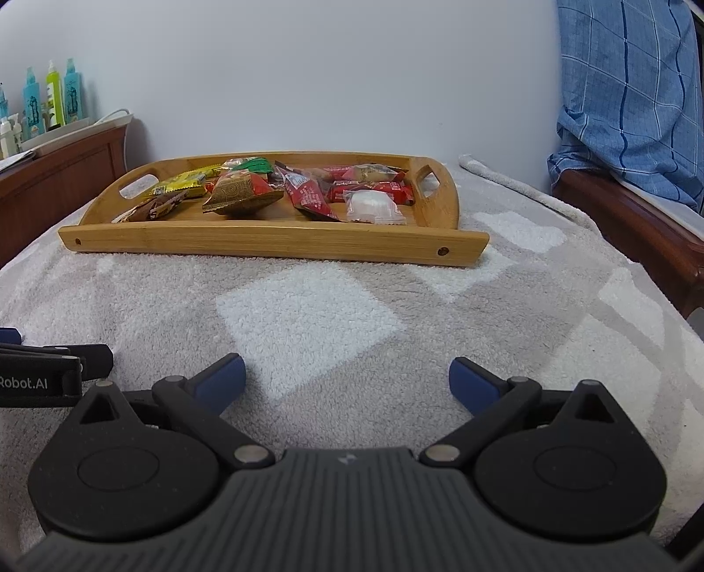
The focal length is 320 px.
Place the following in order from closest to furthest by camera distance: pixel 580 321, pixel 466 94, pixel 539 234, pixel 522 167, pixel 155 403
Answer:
pixel 155 403, pixel 580 321, pixel 539 234, pixel 466 94, pixel 522 167

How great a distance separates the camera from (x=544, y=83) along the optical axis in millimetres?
499

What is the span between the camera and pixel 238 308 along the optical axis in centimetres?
18.8

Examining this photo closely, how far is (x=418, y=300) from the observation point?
196 mm

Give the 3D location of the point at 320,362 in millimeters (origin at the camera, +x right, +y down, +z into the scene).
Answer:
(-14, 41, 159)

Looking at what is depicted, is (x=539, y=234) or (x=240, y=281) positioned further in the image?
(x=539, y=234)

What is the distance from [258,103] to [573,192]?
0.640 m

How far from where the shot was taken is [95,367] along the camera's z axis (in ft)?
0.423

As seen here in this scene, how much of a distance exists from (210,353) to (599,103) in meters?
0.737

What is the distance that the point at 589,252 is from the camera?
0.874 ft

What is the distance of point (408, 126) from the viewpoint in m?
0.597

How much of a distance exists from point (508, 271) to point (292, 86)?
0.560m

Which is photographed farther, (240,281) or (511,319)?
(240,281)

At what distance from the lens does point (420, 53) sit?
51.1 cm

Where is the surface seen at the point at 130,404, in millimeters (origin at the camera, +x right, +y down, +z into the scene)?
(-61, 35, 73)

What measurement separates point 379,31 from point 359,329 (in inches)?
23.40

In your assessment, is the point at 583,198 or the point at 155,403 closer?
the point at 155,403

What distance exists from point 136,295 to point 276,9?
2.001 ft

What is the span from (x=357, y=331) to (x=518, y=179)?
2.077ft

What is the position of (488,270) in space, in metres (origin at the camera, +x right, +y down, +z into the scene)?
(0.101, -0.006, 0.223)

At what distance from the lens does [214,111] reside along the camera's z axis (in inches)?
23.50

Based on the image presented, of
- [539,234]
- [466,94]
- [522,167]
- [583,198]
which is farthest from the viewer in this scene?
[522,167]

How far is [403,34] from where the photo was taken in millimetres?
492
